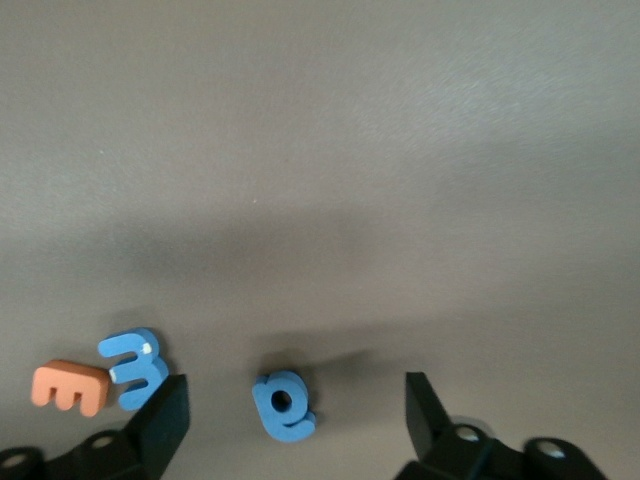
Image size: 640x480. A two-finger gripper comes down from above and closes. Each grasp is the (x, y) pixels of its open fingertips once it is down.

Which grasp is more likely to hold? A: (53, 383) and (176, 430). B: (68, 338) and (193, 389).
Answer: B

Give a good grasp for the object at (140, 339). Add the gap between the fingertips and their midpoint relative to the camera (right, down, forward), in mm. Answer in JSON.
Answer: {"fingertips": [[87, 322], [177, 392]], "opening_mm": 54, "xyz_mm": [-90, 55, 184]}

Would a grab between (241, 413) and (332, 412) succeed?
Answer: Yes

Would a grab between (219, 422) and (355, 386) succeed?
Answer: Yes

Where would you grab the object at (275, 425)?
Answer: [[239, 415], [332, 392]]

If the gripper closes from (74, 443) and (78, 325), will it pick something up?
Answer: Yes

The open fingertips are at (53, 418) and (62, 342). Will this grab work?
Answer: Yes

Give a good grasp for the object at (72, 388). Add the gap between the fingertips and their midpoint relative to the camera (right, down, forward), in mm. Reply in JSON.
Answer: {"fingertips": [[69, 424], [81, 344]], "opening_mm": 43, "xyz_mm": [-120, 70, 186]}

